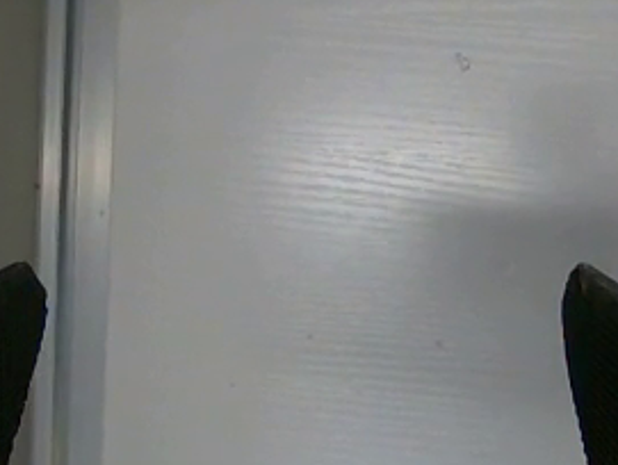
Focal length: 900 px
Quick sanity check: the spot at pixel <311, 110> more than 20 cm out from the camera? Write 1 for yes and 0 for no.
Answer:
1
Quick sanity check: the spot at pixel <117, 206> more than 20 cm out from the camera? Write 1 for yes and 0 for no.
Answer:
1
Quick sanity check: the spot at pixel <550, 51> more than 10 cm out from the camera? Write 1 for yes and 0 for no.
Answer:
1
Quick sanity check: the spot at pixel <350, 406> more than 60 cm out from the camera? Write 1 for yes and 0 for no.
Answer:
0
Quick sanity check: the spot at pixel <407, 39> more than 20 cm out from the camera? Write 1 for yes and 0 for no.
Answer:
1
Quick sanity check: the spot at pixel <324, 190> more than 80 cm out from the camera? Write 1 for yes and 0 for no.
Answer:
0
